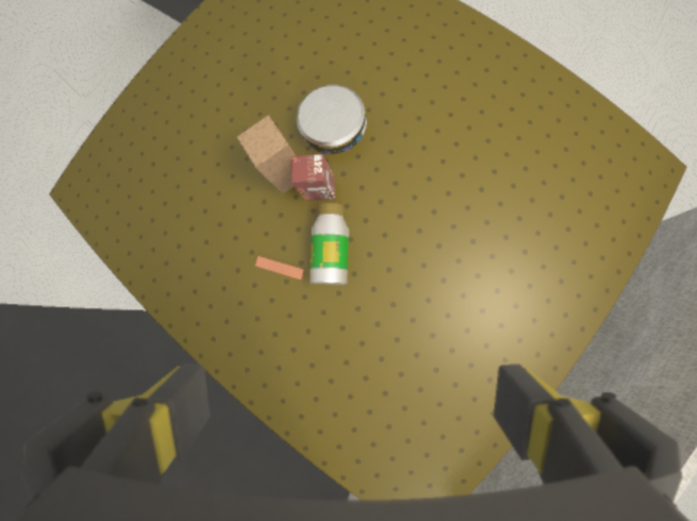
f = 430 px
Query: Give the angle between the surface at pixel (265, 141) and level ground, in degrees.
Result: approximately 0 degrees
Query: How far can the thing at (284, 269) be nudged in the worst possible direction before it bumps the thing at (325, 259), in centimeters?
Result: approximately 1.6 centimeters
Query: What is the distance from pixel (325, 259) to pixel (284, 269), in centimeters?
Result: approximately 6.8 centimeters
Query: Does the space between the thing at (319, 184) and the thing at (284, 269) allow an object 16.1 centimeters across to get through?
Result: no
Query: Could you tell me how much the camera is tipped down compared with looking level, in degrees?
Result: approximately 80 degrees
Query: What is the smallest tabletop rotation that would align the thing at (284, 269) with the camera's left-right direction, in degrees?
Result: approximately 16 degrees
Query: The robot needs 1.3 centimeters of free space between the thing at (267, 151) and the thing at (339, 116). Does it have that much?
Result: yes
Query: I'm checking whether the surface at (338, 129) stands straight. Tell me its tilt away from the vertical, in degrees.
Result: approximately 90 degrees
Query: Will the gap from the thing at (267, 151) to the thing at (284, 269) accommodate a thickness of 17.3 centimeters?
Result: no
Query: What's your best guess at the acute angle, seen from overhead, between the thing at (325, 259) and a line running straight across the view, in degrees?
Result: approximately 89 degrees
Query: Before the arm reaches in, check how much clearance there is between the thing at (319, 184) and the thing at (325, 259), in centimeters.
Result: approximately 1.3 centimeters
